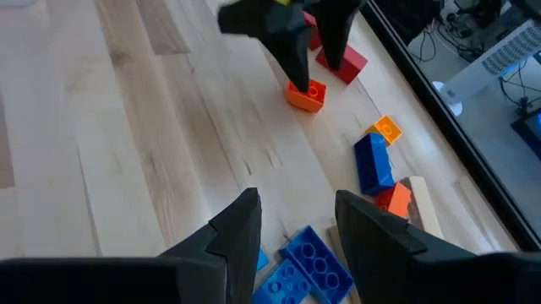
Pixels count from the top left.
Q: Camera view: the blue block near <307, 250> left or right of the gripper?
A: right
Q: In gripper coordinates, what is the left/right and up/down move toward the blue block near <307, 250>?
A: 1.8 cm right; 11.2 cm down
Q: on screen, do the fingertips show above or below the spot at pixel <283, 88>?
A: below
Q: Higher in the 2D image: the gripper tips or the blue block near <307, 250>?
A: the gripper tips
